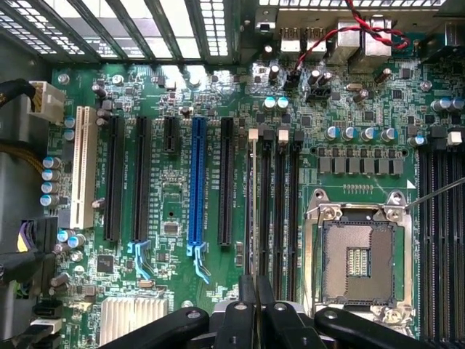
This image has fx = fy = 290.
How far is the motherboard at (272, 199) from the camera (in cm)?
21.4
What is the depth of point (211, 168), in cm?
21.1
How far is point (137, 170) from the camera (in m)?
0.209
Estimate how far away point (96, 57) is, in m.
0.209
